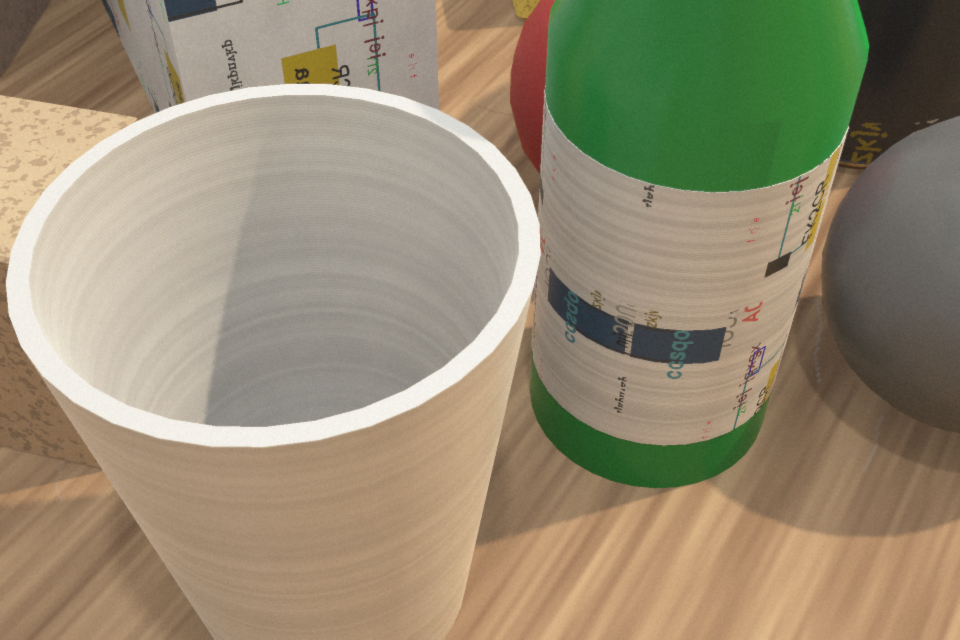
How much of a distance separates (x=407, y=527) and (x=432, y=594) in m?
0.031

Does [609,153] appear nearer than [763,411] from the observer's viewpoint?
Yes

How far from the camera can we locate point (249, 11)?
0.252 metres

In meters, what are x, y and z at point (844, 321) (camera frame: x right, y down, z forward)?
(0.074, 0.000, 0.233)

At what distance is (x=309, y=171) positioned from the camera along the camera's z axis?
0.195m

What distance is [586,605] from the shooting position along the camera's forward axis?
0.223 m

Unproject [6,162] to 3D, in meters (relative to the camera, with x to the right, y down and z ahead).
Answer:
(-0.091, -0.030, 0.220)

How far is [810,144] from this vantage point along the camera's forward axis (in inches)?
7.17

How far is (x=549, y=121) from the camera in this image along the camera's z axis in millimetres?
199

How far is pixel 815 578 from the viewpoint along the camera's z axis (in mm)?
228

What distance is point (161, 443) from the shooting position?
0.139 m

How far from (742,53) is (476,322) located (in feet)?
0.197

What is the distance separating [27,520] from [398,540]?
0.107 meters

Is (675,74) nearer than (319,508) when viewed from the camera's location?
No

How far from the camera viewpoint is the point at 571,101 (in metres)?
0.187

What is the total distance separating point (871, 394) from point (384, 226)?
126mm

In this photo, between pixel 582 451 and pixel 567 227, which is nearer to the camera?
pixel 567 227

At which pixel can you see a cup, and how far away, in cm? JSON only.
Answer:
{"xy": [284, 321], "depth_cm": 21.4}
